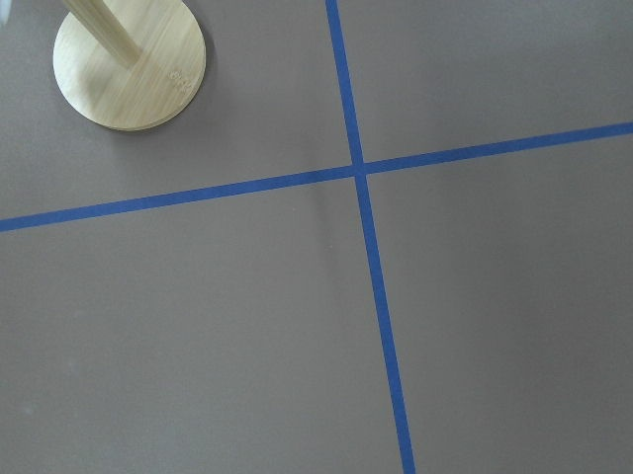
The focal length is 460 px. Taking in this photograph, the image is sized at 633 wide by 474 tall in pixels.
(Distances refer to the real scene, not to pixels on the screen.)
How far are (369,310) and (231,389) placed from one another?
0.131 meters

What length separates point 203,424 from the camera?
37.9 cm

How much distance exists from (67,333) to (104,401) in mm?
64

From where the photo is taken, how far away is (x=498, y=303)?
385mm

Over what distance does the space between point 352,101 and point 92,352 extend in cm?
30.4

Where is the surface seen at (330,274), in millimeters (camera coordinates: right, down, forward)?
(12, 29, 386)

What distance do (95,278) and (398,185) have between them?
266mm

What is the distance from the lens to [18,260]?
0.386m

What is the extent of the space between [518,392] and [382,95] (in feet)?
0.903

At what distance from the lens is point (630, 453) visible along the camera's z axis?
1.242 feet

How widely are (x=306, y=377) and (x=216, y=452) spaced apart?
0.096 m

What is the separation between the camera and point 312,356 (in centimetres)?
38.2

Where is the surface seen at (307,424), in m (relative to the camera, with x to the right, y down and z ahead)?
(-0.008, 0.152, 0.379)

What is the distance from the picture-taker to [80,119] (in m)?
0.392

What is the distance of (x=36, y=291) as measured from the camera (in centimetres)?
38.4

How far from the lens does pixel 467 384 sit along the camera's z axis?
1.251 feet

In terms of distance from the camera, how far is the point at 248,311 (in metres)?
0.384

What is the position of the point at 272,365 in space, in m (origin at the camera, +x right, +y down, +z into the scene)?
(-0.037, 0.105, 0.382)
